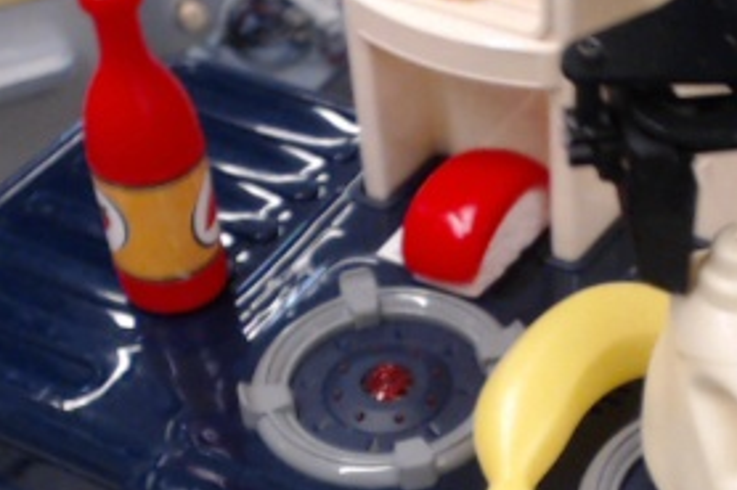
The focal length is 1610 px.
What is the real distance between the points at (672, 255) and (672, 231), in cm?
0.8
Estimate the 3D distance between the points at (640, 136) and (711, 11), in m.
0.03
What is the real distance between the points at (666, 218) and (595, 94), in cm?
3.4
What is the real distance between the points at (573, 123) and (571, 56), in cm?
1.8
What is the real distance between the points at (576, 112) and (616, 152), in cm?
1.2
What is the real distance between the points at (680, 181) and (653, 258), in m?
0.03
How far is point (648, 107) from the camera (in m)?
0.35
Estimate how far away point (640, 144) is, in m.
0.35
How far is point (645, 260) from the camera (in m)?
0.38
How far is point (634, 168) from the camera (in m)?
0.35
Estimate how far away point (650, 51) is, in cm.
34.3
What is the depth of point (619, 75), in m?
0.34
